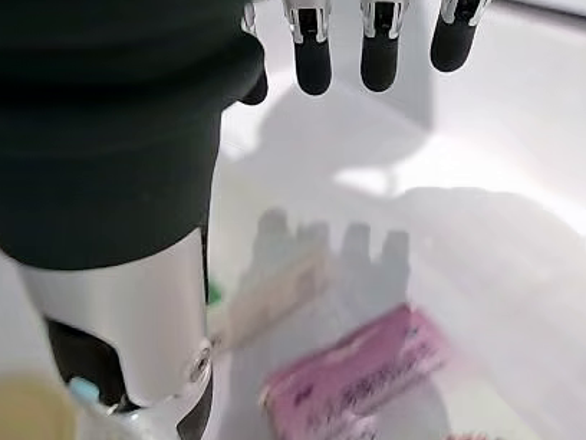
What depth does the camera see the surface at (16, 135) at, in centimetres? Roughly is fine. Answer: In camera coordinates, the surface at (16, 135) has a depth of 5 centimetres.
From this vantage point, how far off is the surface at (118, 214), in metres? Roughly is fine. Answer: The distance from the camera to the surface at (118, 214) is 0.06 metres.
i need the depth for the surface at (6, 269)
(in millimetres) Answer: The z-distance from the camera to the surface at (6, 269) is 231 millimetres.
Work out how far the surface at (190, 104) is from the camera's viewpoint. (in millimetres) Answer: The camera sees the surface at (190, 104) at a depth of 57 millimetres.
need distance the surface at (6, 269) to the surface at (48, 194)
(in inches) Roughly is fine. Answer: Between the surface at (6, 269) and the surface at (48, 194), the distance is 8 inches.
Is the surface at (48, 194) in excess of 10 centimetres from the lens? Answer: No
